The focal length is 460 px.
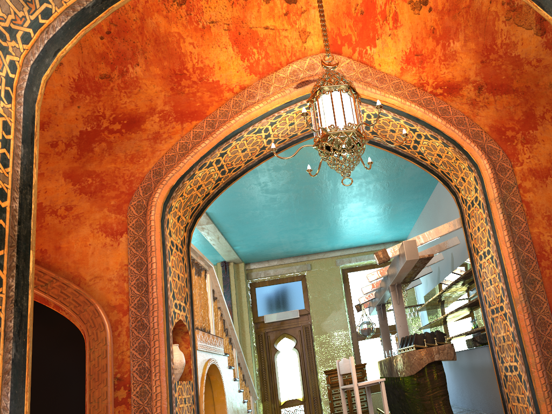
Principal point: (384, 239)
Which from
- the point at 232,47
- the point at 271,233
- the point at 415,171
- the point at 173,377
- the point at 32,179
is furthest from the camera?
the point at 271,233

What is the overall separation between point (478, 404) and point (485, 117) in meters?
5.45

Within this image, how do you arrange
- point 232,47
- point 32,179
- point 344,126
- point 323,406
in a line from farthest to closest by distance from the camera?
1. point 323,406
2. point 232,47
3. point 344,126
4. point 32,179

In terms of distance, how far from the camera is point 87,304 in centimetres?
441

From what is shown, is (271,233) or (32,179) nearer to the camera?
(32,179)

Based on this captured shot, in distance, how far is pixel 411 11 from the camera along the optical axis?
211 inches

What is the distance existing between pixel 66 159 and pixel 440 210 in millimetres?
6370

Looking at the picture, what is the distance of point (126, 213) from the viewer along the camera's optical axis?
473cm

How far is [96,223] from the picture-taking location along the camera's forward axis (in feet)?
15.3

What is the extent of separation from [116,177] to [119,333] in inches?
64.4

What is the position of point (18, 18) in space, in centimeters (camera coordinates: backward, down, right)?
(-253, -122, -205)

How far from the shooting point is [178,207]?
5.26 meters

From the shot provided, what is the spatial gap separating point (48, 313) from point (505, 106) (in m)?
5.76

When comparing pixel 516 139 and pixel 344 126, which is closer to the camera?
pixel 344 126

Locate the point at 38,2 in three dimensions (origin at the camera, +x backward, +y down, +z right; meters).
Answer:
(-2.60, -1.34, -1.99)

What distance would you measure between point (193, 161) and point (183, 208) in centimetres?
71

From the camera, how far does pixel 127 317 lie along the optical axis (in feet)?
14.6

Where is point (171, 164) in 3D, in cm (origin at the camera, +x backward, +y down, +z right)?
(-491, -81, -232)

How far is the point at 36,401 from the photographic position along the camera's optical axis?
4.87 m

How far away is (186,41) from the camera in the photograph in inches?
197

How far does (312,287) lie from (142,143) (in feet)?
26.0

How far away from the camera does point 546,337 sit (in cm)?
485

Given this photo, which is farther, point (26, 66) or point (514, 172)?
point (514, 172)
